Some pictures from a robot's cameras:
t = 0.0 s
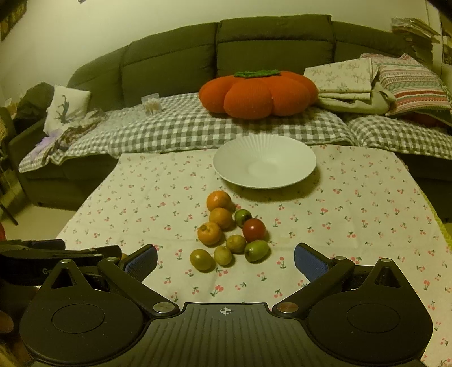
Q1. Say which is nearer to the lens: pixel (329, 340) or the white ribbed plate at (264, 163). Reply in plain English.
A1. Checking pixel (329, 340) against the white ribbed plate at (264, 163), the one with less depth is pixel (329, 340).

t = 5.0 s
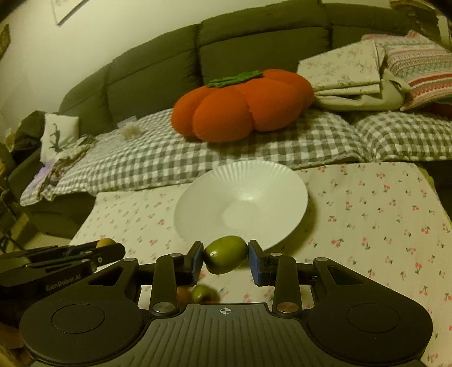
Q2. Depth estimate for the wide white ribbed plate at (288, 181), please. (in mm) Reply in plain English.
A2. The wide white ribbed plate at (288, 181) lies at roughly 331mm from the camera.

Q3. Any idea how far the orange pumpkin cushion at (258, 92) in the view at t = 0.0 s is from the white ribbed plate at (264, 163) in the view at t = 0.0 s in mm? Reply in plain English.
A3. The distance from the orange pumpkin cushion at (258, 92) in the view at t = 0.0 s to the white ribbed plate at (264, 163) in the view at t = 0.0 s is 185mm.

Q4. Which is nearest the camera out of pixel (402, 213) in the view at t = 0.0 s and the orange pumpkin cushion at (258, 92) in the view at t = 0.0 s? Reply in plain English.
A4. Between pixel (402, 213) in the view at t = 0.0 s and the orange pumpkin cushion at (258, 92) in the view at t = 0.0 s, the one more in the foreground is pixel (402, 213) in the view at t = 0.0 s.

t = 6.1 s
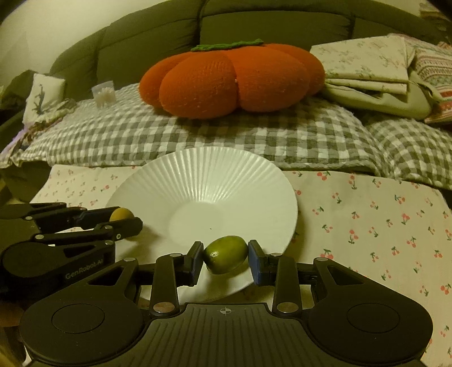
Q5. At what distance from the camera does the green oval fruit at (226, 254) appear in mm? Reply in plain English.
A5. Along the camera's viewing axis, the green oval fruit at (226, 254) is 127mm out.

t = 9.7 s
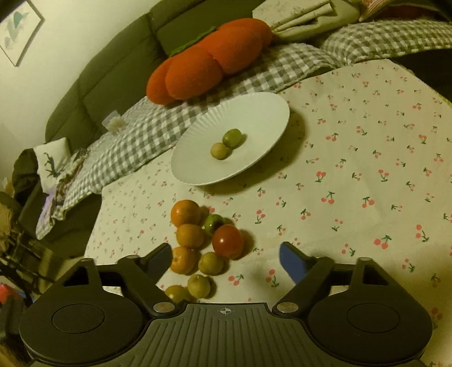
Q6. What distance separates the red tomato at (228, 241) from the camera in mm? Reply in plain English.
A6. Seen from the camera, the red tomato at (228, 241) lies at a depth of 209mm.

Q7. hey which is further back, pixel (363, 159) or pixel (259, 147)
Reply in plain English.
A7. Of pixel (363, 159) and pixel (259, 147), the more distant from the viewpoint is pixel (259, 147).

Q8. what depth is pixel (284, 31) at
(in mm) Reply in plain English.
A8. Seen from the camera, pixel (284, 31) lies at a depth of 426mm.

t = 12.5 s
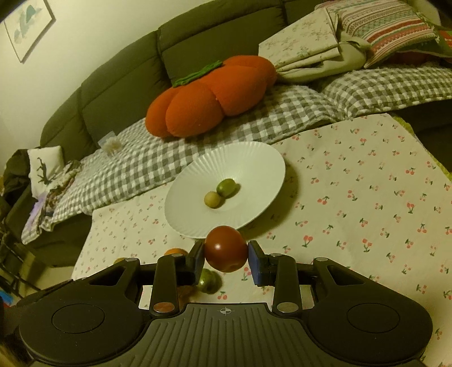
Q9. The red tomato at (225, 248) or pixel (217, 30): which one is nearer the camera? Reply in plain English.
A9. Between the red tomato at (225, 248) and pixel (217, 30), the one more in the foreground is the red tomato at (225, 248).

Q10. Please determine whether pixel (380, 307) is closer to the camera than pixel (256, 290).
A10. Yes

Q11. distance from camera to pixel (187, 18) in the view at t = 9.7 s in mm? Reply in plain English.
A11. From the lens, pixel (187, 18) in the view at t = 9.7 s is about 652mm away.

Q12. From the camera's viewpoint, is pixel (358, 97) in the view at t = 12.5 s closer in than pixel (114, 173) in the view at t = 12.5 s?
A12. Yes

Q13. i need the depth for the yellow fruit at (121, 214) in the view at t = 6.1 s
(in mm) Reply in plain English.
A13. The distance between the lens and the yellow fruit at (121, 214) in the view at t = 6.1 s is 184mm.

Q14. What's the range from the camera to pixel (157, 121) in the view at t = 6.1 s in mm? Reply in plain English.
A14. By my estimate, pixel (157, 121) in the view at t = 6.1 s is 345mm from the camera.

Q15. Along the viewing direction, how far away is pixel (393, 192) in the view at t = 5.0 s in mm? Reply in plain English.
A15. In camera coordinates, pixel (393, 192) in the view at t = 5.0 s has a depth of 275mm.

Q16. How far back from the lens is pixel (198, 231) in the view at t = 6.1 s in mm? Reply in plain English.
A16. The camera depth at pixel (198, 231) in the view at t = 6.1 s is 226mm.

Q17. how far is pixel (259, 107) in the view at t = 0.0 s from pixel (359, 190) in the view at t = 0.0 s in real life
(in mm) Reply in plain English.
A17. A straight line from pixel (359, 190) in the view at t = 0.0 s to pixel (259, 107) in the view at t = 0.0 s would be 303mm long.

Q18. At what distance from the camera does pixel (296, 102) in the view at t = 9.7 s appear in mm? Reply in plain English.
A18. The distance from the camera to pixel (296, 102) in the view at t = 9.7 s comes out to 331mm.

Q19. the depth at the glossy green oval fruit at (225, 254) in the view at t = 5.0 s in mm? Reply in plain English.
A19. The camera sees the glossy green oval fruit at (225, 254) in the view at t = 5.0 s at a depth of 128mm.

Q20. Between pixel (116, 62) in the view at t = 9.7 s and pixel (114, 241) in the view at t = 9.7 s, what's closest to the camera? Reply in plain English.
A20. Measured from the camera, the closer of pixel (116, 62) in the view at t = 9.7 s and pixel (114, 241) in the view at t = 9.7 s is pixel (114, 241) in the view at t = 9.7 s.

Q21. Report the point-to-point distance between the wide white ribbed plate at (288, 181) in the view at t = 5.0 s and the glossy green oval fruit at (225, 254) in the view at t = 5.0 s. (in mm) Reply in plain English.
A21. The real-world distance between the wide white ribbed plate at (288, 181) in the view at t = 5.0 s and the glossy green oval fruit at (225, 254) in the view at t = 5.0 s is approximately 235mm.

